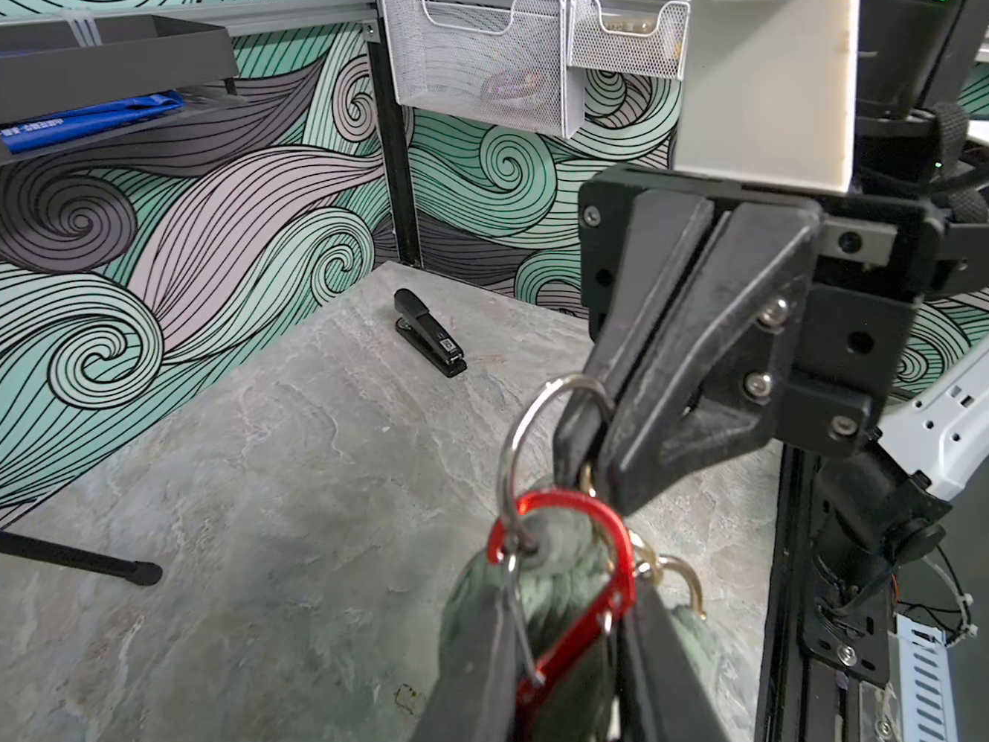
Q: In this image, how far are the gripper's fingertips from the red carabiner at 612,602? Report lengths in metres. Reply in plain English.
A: From the fingertips, the distance to the red carabiner at 612,602 comes to 0.018 metres.
